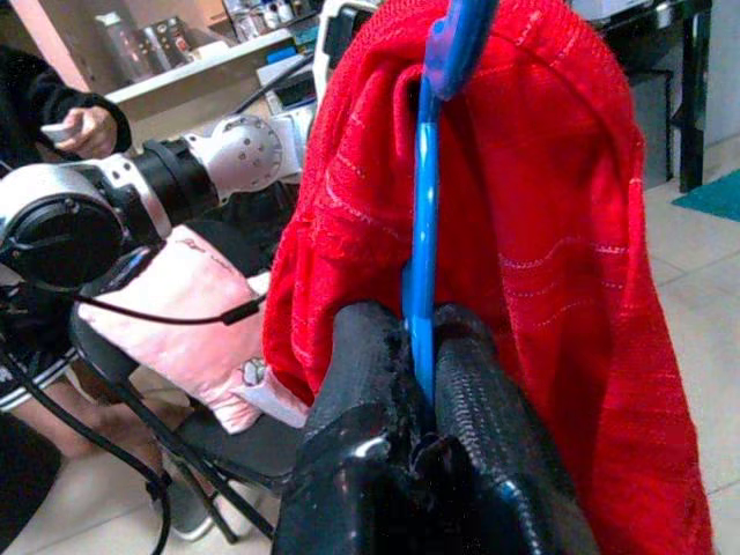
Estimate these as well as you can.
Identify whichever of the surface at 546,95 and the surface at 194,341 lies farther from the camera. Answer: The more distant is the surface at 194,341.
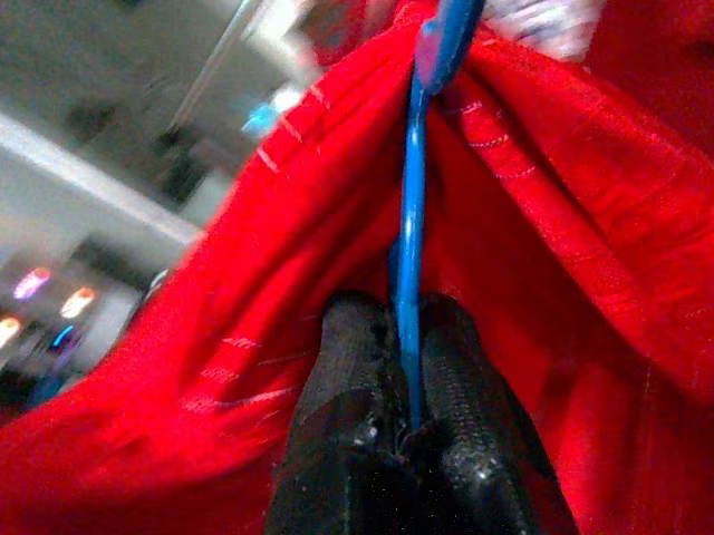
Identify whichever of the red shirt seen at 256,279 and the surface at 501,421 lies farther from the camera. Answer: The more distant is the red shirt seen at 256,279.
